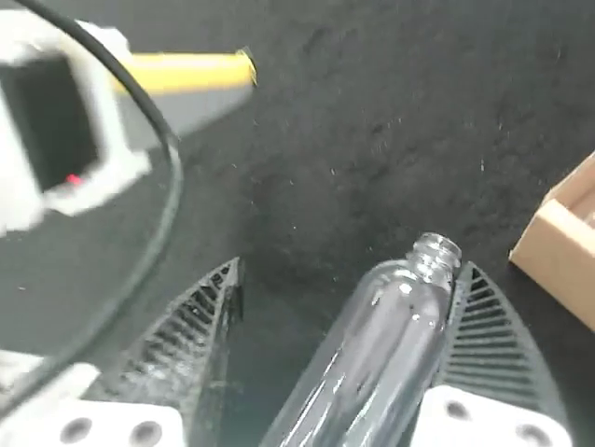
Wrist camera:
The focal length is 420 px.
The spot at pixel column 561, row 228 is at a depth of 0.142 m.
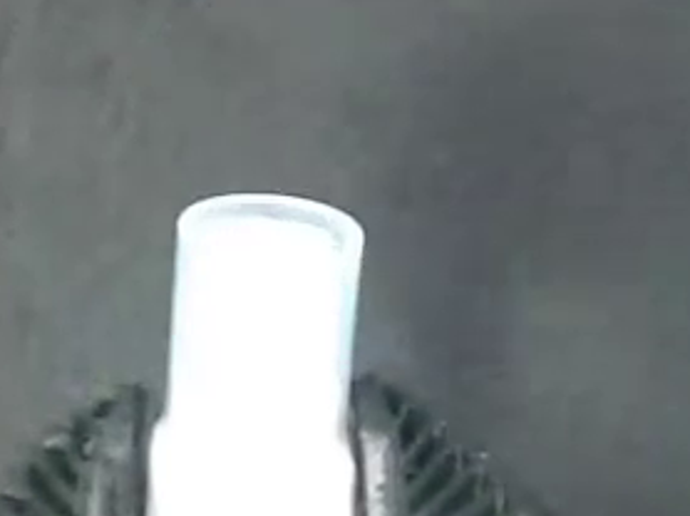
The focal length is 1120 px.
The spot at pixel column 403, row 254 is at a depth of 0.167 m.
